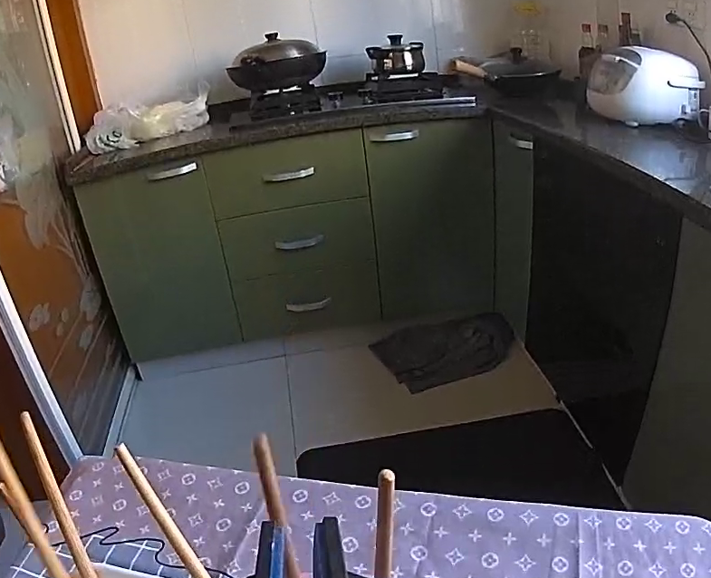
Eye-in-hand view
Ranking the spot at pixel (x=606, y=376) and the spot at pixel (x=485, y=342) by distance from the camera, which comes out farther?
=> the spot at pixel (x=485, y=342)
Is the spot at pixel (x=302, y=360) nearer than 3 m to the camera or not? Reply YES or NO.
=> YES
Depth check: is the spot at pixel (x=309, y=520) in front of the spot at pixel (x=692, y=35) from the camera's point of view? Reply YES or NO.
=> YES
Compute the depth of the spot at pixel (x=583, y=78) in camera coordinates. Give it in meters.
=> 1.65 m
